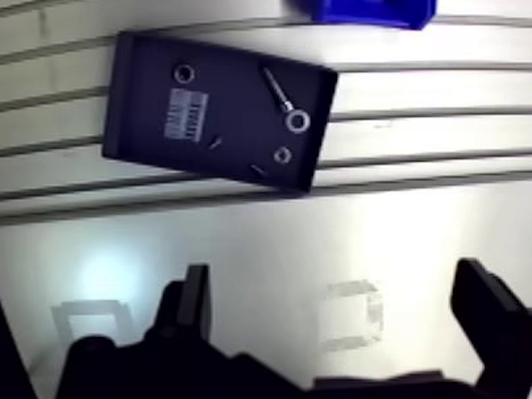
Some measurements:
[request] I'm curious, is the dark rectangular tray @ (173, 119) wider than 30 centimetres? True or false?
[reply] false
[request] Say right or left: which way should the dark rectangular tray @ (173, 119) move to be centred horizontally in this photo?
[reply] right
